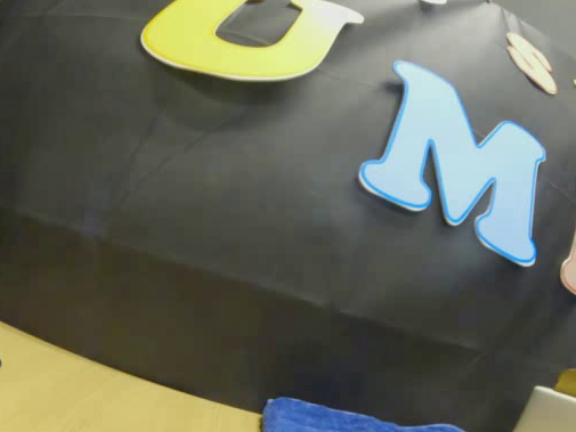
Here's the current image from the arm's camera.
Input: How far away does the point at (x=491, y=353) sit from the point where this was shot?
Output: Around 0.491 m
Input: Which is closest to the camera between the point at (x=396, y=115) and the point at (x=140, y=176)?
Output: The point at (x=140, y=176)
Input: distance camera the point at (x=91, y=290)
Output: Around 0.413 m
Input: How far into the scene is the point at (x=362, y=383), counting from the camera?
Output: Around 0.445 m
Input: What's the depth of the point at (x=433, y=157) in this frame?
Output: Around 0.553 m
